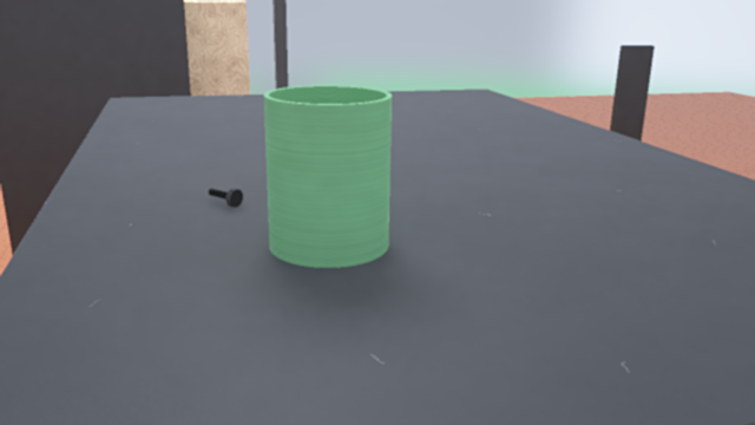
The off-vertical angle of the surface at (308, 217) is 0 deg.
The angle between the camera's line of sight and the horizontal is 18 deg.
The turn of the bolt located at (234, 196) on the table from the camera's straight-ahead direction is 56 deg.
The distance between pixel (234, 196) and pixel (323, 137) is 0.152 m.
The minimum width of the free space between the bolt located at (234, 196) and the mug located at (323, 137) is 0.066 m.
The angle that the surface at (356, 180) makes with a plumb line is 0 deg.
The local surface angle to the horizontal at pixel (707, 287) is 0 deg.
